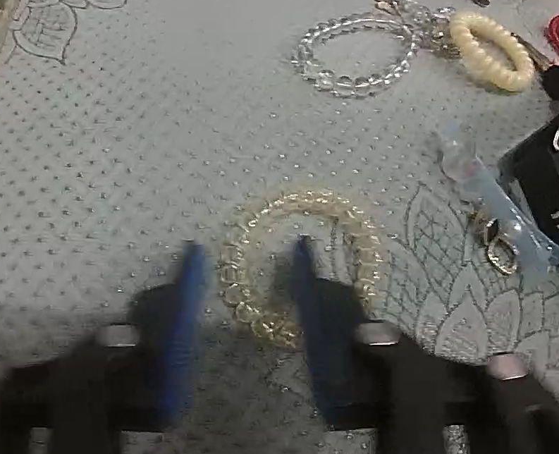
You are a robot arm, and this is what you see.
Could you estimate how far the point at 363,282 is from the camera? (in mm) Around 140 millimetres
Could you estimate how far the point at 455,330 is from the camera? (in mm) Around 139 millimetres
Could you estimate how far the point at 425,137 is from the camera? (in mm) Around 172 millimetres
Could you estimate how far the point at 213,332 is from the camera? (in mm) Around 126 millimetres
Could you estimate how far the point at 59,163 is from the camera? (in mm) Around 139 millimetres
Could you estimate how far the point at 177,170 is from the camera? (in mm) Around 146 millimetres
